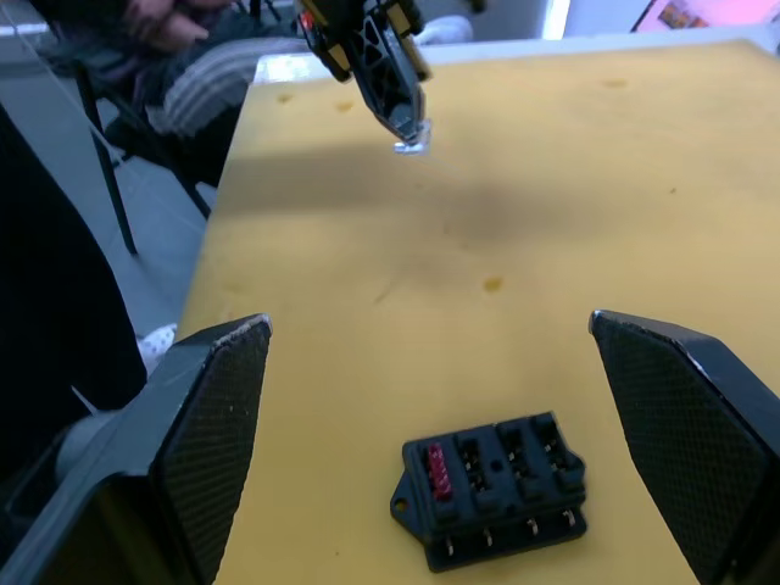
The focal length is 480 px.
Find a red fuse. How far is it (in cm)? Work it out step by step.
Location: (443, 488)
Opposite edges: (434, 443), (444, 500)
Apparent size = √((444 − 434)² + (500 − 443)²) = 58 px
Actual size ≈ 2.1 cm
Distance from the camera = focal length × actual size ÷ apparent size = 480 × 2.1 ÷ 58 = 17.4 cm
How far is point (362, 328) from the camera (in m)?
0.26
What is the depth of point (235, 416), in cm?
8.1
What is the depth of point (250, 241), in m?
0.31
